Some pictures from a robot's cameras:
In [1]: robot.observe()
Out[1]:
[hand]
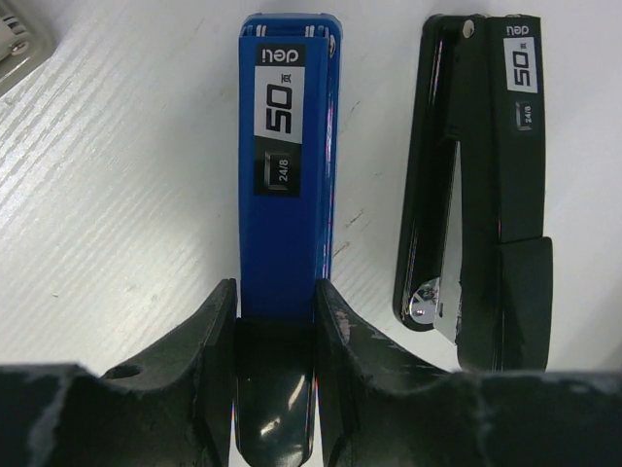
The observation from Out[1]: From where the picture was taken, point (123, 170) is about 15.7 cm away.
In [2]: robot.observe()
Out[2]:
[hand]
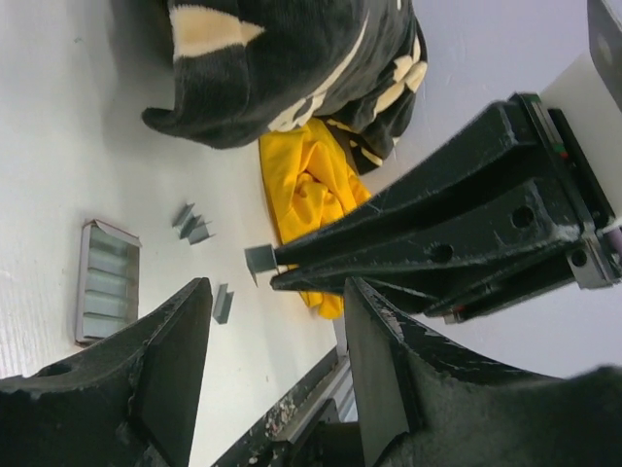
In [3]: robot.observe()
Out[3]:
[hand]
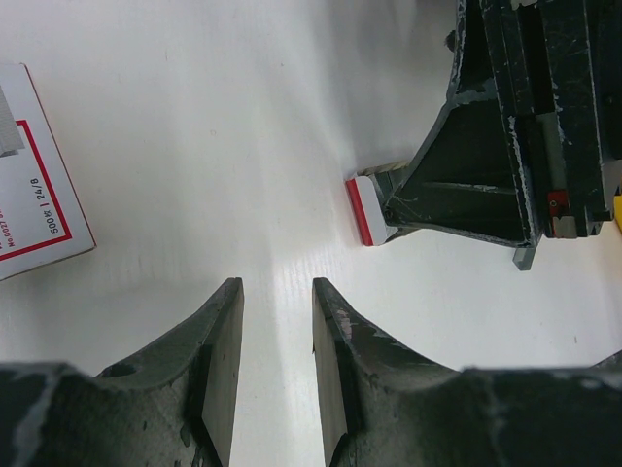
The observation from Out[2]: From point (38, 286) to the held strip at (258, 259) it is 11.3 cm.
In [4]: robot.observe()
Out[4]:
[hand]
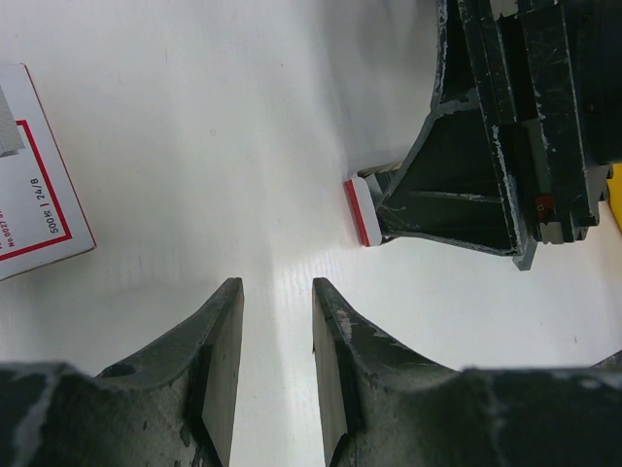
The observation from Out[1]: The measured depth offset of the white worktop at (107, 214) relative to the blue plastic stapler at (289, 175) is 4.5 cm.
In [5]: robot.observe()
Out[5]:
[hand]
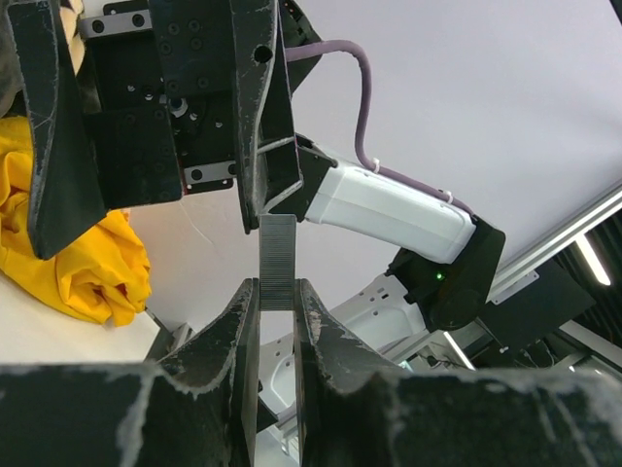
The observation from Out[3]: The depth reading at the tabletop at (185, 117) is 18.2 cm.
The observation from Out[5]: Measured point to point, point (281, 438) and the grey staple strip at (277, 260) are 72.2 cm apart.
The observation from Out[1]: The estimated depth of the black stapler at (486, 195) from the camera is 16.3 cm.
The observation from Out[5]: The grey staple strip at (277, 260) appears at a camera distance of 14.2 cm.
